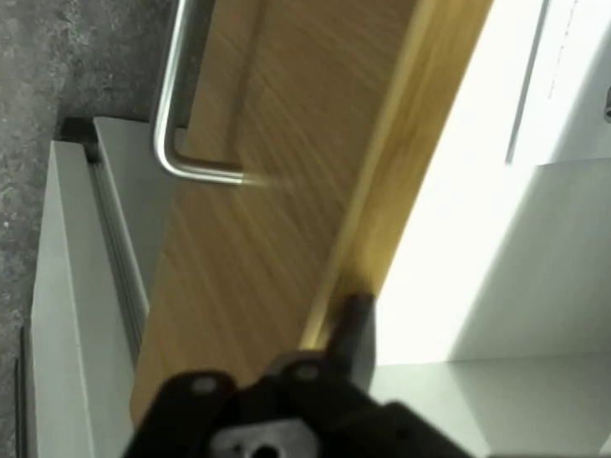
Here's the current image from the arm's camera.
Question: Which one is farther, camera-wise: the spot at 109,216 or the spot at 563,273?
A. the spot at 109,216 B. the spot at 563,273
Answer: A

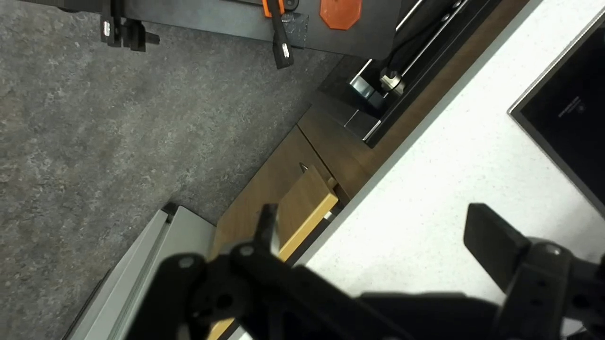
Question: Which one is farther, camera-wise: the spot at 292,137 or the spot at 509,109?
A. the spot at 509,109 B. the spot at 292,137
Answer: B

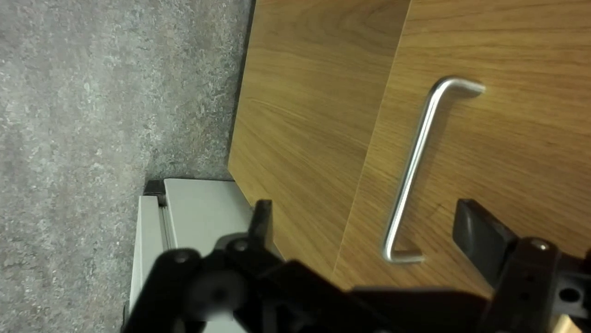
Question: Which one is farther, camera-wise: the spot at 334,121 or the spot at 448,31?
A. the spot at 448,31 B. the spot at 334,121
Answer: B

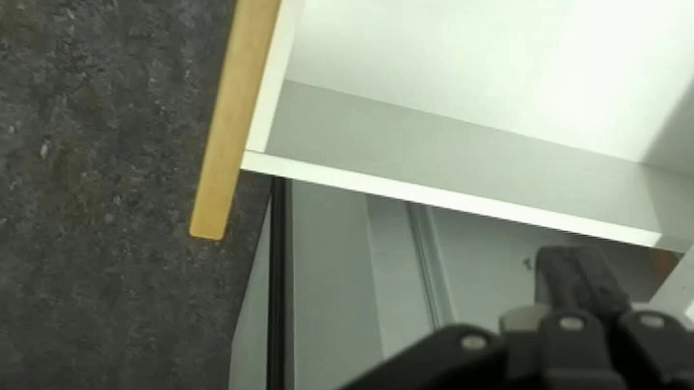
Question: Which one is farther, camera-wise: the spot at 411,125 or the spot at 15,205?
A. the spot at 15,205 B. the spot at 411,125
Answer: A

